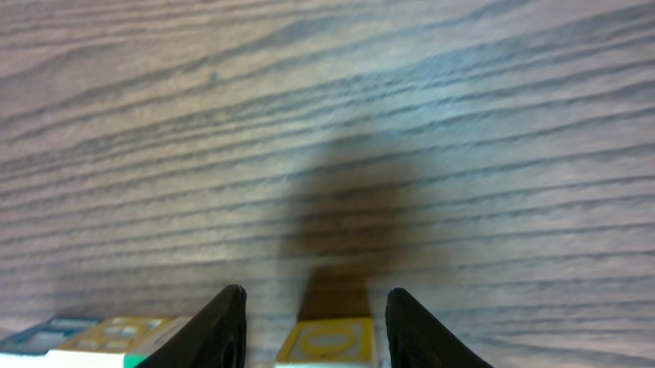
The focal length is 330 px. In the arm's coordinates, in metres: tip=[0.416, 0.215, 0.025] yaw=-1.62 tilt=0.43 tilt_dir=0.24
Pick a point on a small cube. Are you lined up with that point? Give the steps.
Small cube: pixel (329, 342)
Where the gripper would land: (335, 273)
Error right in the picture ≈ 0.001 m
Error up in the picture ≈ -0.017 m
Picture right, in the arm's axes = (cos(yaw), sin(yaw)) = (cos(-1.62), sin(-1.62)) = (-0.049, -0.999)
Picture up, in the arm's axes = (-sin(yaw), cos(yaw)) = (0.999, -0.049)
Move = error right * picture right + error up * picture up = 0.001 * (-0.049, -0.999) + (-0.017) * (0.999, -0.049) = (-0.017, 0.000) m
Goal = tip + move = (0.416, 0.215) + (-0.017, 0.000) = (0.399, 0.215) m
Length of the move = sqrt((-0.017)^2 + 0.000^2) = 0.017 m
Lined up (within 0.02 m)? 0.017 < 0.02, so yes
